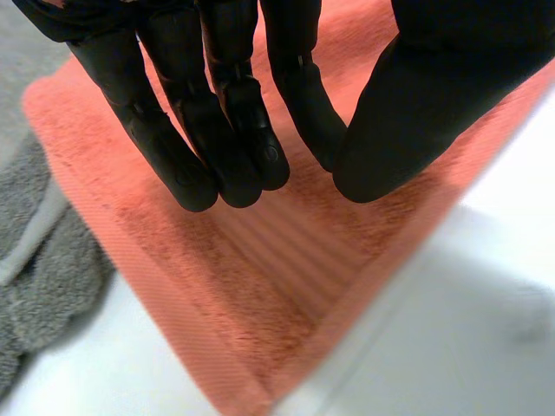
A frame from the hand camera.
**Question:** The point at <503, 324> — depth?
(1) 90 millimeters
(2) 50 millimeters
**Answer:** 1

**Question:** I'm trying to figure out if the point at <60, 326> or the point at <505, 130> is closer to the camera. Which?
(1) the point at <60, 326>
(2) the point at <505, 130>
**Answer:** 2

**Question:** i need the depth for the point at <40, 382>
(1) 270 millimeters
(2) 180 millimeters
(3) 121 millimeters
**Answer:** 2

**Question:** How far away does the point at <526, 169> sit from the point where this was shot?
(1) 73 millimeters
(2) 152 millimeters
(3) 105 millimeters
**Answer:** 3

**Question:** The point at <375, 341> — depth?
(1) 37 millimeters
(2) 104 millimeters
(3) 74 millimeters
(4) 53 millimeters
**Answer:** 2

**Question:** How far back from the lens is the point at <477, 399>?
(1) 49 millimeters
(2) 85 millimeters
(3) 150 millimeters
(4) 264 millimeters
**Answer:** 2

